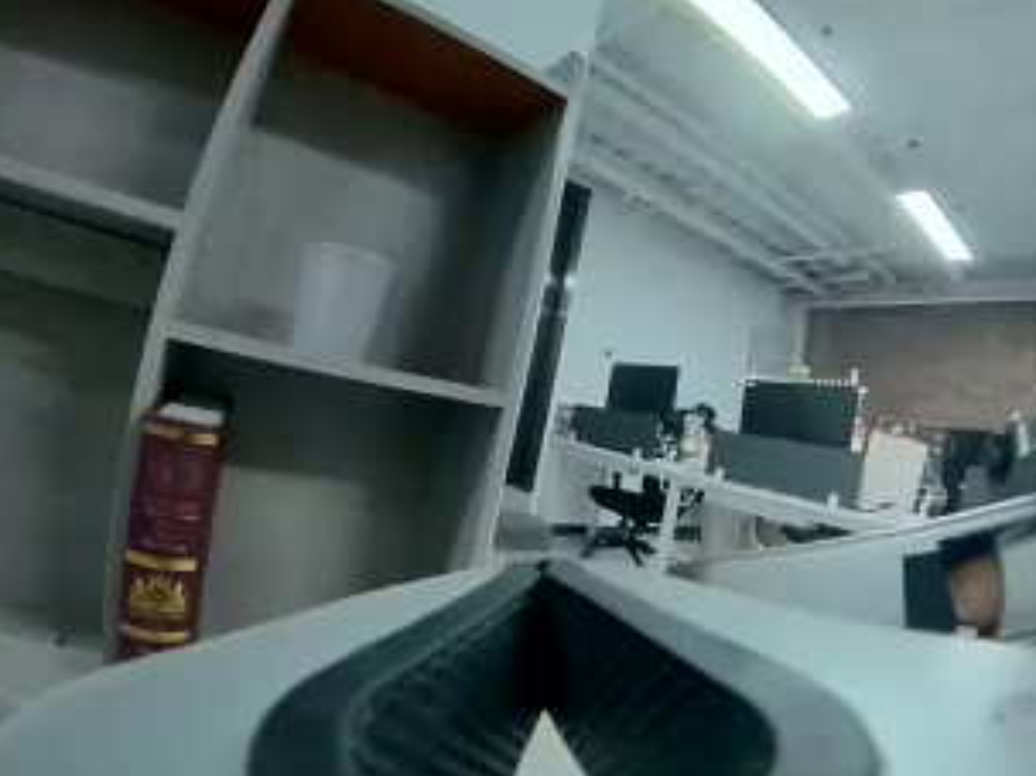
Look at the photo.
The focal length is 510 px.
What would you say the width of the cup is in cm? roughly 6.0 centimeters
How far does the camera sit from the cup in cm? 34.7 centimeters.
